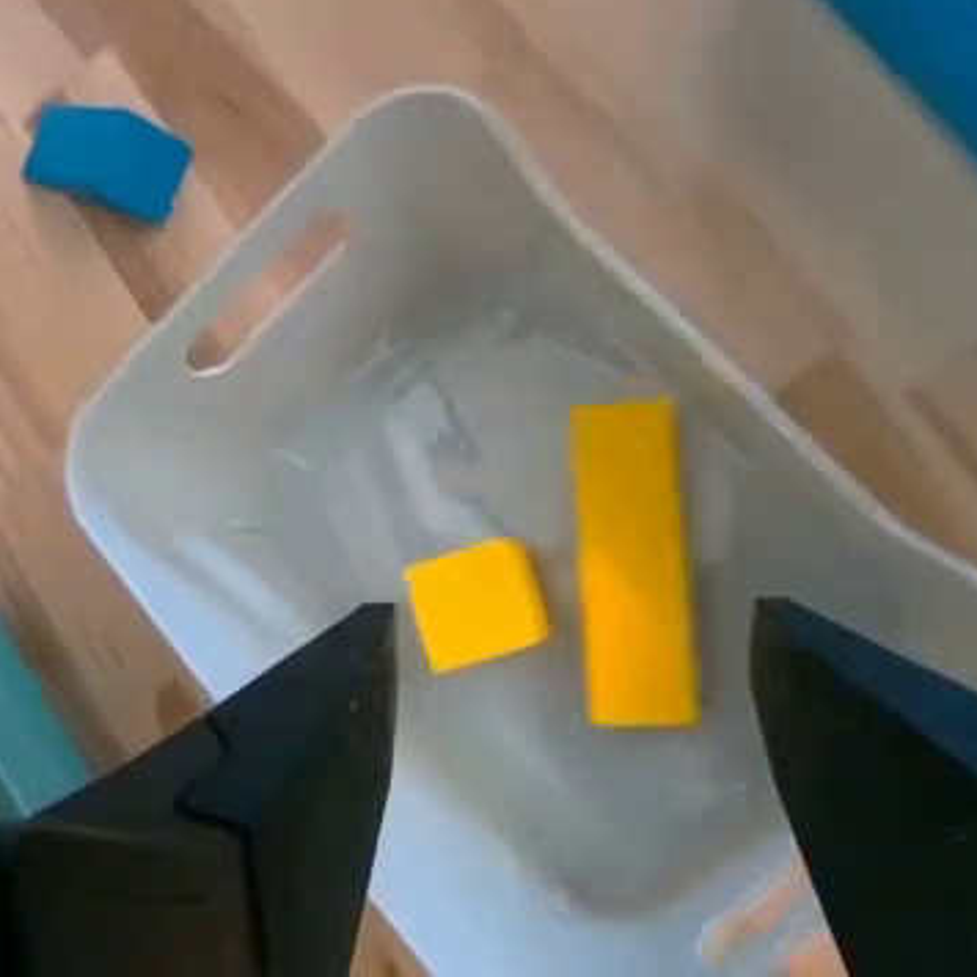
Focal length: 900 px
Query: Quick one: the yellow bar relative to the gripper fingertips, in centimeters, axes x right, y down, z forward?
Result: (2.7, 0.3, 14.0)
